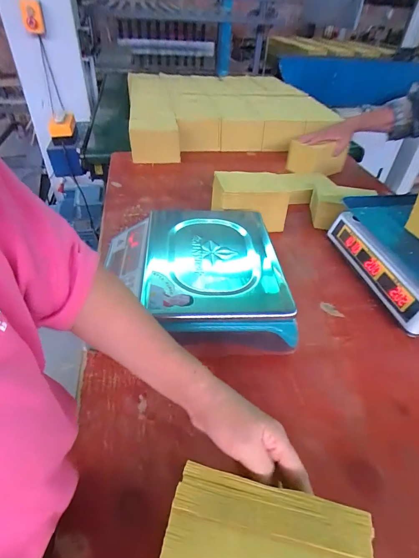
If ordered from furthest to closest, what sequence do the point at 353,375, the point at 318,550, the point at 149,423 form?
the point at 353,375
the point at 149,423
the point at 318,550

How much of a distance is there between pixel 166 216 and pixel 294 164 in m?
0.702

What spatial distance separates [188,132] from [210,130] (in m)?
0.077

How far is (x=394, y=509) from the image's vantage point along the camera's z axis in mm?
376

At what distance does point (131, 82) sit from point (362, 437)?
146.4 cm

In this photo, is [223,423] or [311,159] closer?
[223,423]

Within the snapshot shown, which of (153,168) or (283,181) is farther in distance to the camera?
(153,168)

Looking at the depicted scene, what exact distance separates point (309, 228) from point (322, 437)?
56.1cm

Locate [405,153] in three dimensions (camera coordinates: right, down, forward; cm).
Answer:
(133.5, -85.9, 219.9)

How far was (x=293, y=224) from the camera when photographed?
34.08 inches

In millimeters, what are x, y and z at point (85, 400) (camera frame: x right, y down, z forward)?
(-172, 169, 448)

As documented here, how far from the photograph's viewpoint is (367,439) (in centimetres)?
43.6

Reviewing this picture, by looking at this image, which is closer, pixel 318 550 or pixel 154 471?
pixel 318 550

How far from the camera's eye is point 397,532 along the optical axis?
1.176ft

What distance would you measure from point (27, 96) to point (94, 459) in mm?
1579

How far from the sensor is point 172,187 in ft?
3.129

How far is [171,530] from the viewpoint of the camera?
256 millimetres

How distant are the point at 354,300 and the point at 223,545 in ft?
1.665

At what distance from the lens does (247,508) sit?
10.62 inches

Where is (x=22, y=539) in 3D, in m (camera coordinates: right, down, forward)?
(-0.128, 0.178, 0.220)

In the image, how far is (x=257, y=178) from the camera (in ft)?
2.707

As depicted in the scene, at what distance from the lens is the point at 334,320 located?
59.9cm

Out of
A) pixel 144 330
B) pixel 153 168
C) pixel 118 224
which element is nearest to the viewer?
pixel 144 330
